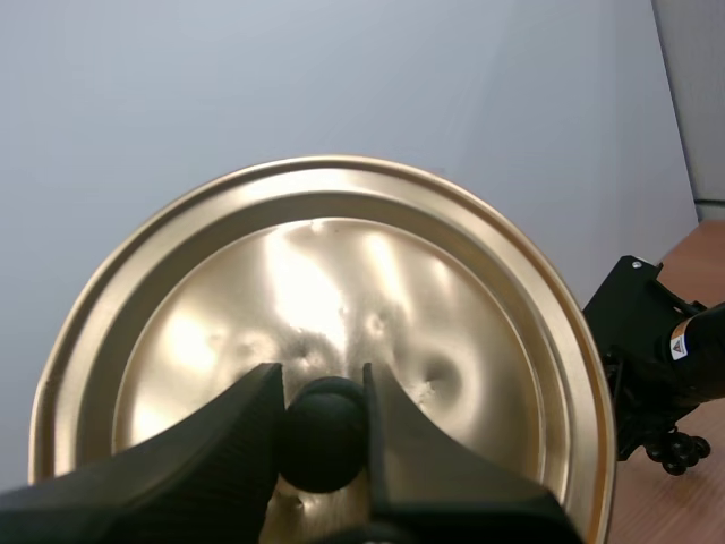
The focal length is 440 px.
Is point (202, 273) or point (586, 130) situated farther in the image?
point (586, 130)

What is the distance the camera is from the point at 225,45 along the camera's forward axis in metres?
0.390

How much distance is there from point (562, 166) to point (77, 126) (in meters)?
0.558

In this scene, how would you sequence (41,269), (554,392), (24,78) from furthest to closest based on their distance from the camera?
(41,269), (24,78), (554,392)

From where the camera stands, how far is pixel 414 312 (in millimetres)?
147

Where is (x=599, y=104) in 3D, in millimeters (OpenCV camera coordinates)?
(315, -228, 599)

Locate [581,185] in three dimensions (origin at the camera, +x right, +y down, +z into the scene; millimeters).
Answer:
(300, -122, 623)

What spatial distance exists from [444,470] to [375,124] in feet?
1.471

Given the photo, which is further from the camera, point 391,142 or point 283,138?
point 391,142

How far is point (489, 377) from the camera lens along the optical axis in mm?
144

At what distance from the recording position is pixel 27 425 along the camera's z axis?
0.400 meters

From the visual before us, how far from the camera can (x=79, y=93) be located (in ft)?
1.158

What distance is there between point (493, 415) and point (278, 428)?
0.070m

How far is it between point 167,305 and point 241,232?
3.4cm

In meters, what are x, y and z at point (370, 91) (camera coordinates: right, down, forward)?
(0.000, -0.188, 0.459)

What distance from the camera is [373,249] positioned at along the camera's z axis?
150 mm

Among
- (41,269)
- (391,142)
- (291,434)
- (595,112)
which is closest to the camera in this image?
(291,434)

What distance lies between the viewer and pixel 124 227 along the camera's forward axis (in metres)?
0.392

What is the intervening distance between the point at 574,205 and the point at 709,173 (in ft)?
0.868

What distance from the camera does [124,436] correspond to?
0.457 ft

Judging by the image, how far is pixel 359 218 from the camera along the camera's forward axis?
151mm

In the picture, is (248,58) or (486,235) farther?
(248,58)
